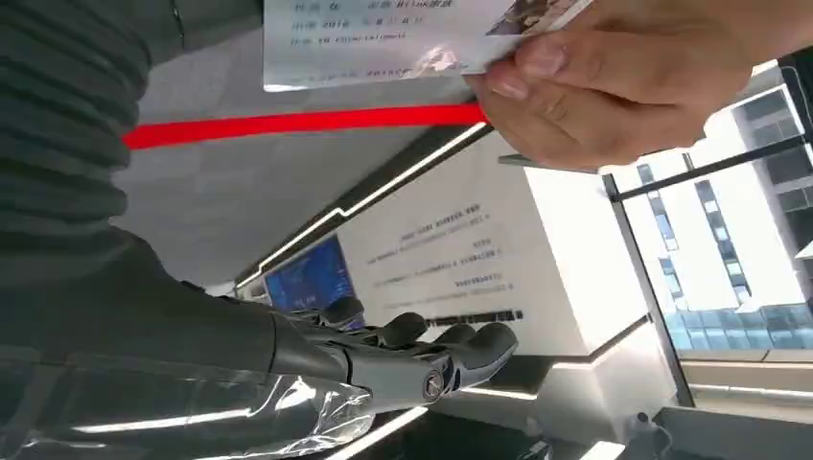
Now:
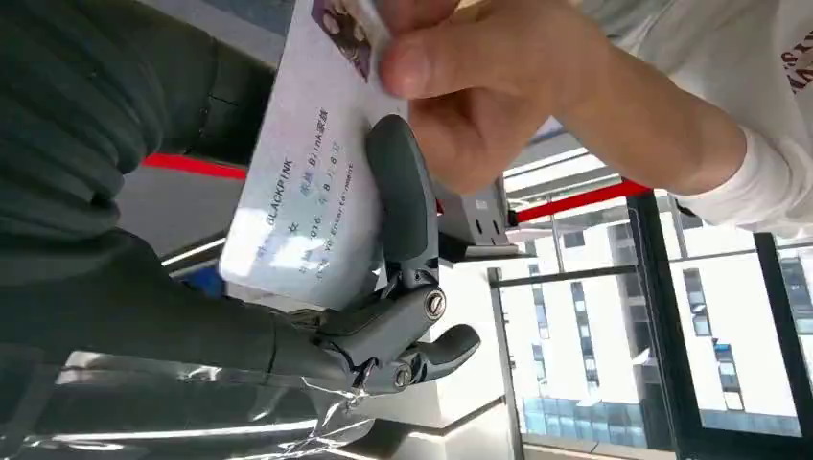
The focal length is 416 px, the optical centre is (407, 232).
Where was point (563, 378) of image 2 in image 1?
[703, 287]
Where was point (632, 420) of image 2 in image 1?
[798, 321]
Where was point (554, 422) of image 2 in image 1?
[699, 335]
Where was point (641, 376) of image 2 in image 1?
[805, 271]
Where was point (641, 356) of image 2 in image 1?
[808, 249]
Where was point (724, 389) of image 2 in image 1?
out of view
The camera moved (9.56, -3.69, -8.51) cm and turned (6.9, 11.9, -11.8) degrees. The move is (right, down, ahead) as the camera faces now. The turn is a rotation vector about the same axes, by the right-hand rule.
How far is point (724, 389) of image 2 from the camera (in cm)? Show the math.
In image 1: out of view, so can't triangulate
Depth ~ 291.5 cm
